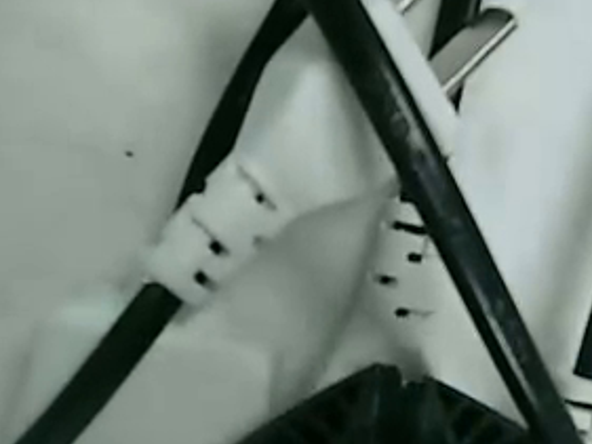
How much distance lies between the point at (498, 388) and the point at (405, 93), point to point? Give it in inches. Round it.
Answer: 2 inches
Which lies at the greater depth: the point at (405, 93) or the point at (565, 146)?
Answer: The point at (565, 146)
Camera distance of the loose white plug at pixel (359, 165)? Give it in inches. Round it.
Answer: 4 inches
